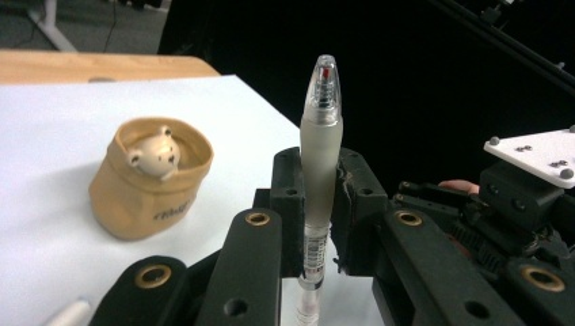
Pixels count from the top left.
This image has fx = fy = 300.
How much distance separates the camera from the pen @ (322, 122) in millimetres? No need to be exact. Leave out the unit.
Answer: 85
Let me know the depth of the tan holder @ (140, 204). Answer in millimetres. No need to be exact. Leave out the unit.
Answer: 218
How much is the width of the tan holder @ (140, 204) in millimetres? No need to be exact. Leave out the unit.
Answer: 76
